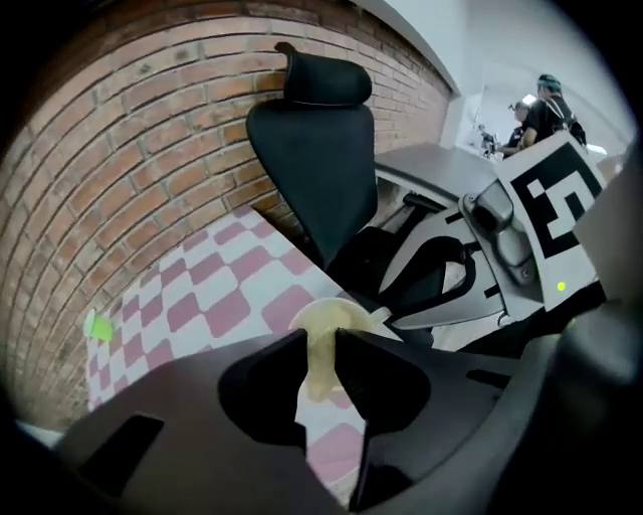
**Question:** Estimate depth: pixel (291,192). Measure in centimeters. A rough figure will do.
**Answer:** 33 cm

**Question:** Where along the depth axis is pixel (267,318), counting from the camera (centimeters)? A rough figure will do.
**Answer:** 24 cm

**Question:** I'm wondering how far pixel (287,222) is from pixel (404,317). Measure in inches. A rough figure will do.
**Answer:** 23 in

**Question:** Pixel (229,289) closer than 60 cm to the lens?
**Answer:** yes

